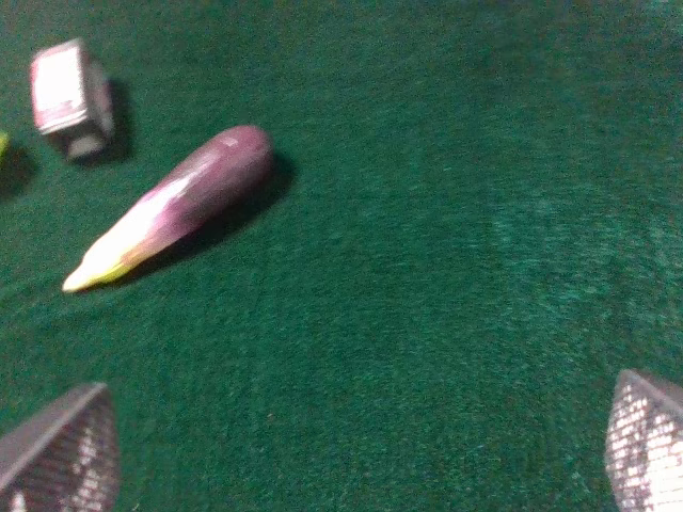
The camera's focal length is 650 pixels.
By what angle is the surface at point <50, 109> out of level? approx. 9 deg
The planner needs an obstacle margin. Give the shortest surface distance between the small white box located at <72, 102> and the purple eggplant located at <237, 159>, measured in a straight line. approx. 8 centimeters
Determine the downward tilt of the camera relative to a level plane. approx. 63 deg
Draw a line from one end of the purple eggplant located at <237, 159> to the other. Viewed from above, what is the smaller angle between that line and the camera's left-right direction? approx. 42 deg
